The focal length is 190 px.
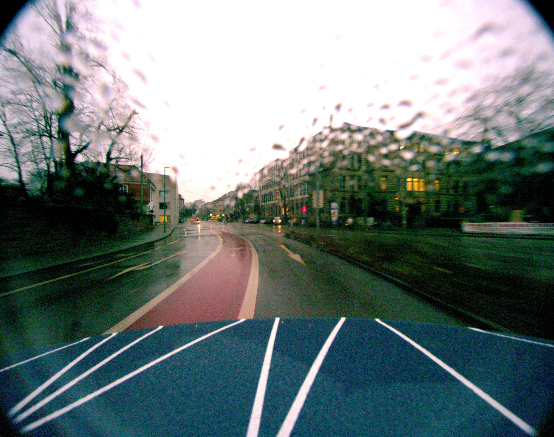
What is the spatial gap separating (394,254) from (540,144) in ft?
111

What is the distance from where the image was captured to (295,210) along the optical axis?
51.3 metres

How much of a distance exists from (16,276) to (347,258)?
1114 cm

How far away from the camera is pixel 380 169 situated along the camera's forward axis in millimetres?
39706

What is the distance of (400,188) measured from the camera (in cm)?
4237

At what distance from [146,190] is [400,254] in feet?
123

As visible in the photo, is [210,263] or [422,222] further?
[422,222]

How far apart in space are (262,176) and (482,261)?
230ft

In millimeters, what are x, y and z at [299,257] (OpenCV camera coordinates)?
(913, 1585, 8343)

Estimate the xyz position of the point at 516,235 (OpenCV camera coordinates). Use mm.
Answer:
(21296, 1277, 17405)

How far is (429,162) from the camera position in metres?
43.8

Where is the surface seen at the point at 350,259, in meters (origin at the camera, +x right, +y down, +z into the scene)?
(2.34, 1.27, 6.31)

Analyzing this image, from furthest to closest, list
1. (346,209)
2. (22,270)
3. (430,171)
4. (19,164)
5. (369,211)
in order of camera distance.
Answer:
(430,171) → (346,209) → (369,211) → (19,164) → (22,270)

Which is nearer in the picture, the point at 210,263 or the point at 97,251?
the point at 210,263

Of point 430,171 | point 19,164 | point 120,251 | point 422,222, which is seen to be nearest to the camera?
point 120,251

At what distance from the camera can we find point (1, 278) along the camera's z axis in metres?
6.11

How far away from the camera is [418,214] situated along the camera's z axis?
28.6 m

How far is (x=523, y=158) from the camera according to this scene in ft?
83.2

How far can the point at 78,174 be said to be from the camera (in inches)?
793

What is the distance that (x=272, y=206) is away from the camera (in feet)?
213

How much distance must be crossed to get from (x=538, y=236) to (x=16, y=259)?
3487 centimetres

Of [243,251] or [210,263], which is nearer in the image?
[210,263]

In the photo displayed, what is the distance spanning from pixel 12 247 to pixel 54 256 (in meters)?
1.37
